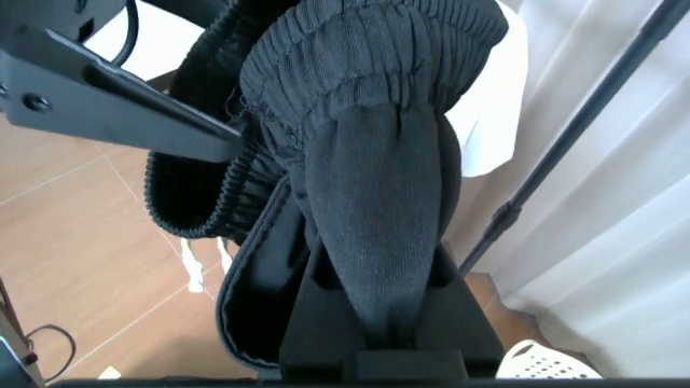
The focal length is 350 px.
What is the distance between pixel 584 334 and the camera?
116.9cm

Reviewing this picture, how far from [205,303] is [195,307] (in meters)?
0.035

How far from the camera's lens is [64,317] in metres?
1.123

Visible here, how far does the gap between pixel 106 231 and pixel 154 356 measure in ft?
1.799

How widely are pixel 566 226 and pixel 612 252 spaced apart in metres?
0.125

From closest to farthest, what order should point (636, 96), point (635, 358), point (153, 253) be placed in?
point (636, 96) < point (635, 358) < point (153, 253)

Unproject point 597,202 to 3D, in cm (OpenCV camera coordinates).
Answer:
(65.4, 2.2, 89.1)

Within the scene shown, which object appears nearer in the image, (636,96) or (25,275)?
(636,96)

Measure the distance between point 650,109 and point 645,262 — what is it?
0.410m

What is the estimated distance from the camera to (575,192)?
3.066ft

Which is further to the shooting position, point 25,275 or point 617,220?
point 25,275

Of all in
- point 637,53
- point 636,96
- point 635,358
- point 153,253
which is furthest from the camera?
point 153,253

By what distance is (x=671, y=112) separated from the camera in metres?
0.692

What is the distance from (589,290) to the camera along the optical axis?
1.055m

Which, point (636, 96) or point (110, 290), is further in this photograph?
point (110, 290)

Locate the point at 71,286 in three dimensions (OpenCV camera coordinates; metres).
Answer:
(-0.936, 0.319, 1.189)

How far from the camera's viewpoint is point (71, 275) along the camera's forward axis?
47.76 inches

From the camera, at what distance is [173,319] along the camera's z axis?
1.197 m

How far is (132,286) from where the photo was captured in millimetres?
1234

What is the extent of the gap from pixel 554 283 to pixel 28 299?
1740mm

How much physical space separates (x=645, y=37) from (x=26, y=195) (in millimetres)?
1888

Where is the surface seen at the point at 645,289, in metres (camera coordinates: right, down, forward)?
(0.802, 0.255, 0.919)

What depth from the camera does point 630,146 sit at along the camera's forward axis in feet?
2.538
